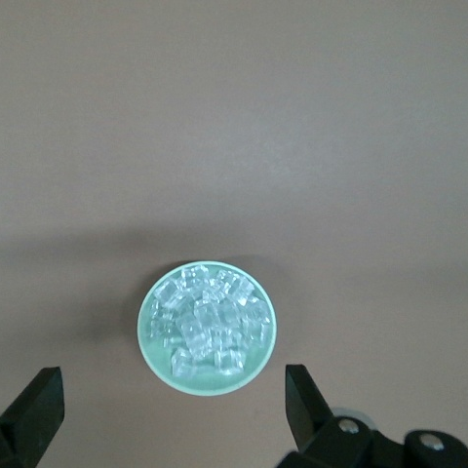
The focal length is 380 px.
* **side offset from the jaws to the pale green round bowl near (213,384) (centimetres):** 3 right
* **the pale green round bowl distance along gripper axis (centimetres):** 20
